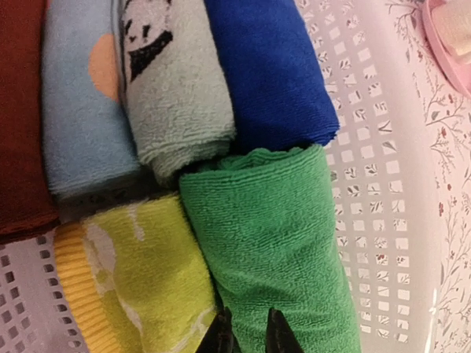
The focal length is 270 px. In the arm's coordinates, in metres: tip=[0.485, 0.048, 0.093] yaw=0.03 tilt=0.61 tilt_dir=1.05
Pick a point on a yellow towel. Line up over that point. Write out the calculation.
Yellow towel: pixel (134, 273)
Where the gripper would land: (229, 295)
Offset right in the picture: about -0.045 m
Offset up in the picture: about 0.014 m
Picture right, in the arm's axes = (cos(yaw), sin(yaw)) = (cos(0.03), sin(0.03)) = (1.000, 0.030)
Picture up, in the arm's axes = (-sin(yaw), cos(yaw)) = (-0.030, 1.000)
Move = offset right * picture right + offset up * picture up = -0.045 * (1.000, 0.030) + 0.014 * (-0.030, 1.000) = (-0.045, 0.013) m
Target = tip + move = (0.485, 0.048) + (-0.045, 0.013) = (0.440, 0.061) m
Length of the move = sqrt((-0.045)^2 + 0.013^2) = 0.047 m
Lined up before moving (within 0.02 m)? 0.047 >= 0.02, so no
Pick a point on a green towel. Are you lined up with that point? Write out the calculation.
Green towel: pixel (259, 207)
Where the gripper would land: (229, 295)
Offset right in the picture: about 0.007 m
Offset up in the picture: about 0.044 m
Picture right, in the arm's axes = (cos(yaw), sin(yaw)) = (cos(0.03), sin(0.03)) = (1.000, 0.030)
Picture up, in the arm's axes = (-sin(yaw), cos(yaw)) = (-0.030, 1.000)
Move = offset right * picture right + offset up * picture up = 0.007 * (1.000, 0.030) + 0.044 * (-0.030, 1.000) = (0.006, 0.044) m
Target = tip + move = (0.485, 0.048) + (0.006, 0.044) = (0.491, 0.092) m
Length of the move = sqrt(0.006^2 + 0.044^2) = 0.044 m
Lined up (within 0.02 m)? 0.044 >= 0.02, so no
